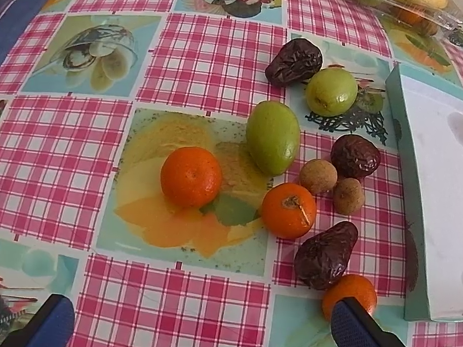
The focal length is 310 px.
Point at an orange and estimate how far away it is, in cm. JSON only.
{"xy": [190, 171], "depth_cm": 18.5}
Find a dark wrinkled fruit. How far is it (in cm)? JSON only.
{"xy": [321, 259], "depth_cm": 17.1}
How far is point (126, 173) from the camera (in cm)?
21.7
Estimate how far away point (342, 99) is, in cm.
21.1
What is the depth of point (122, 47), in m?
0.259
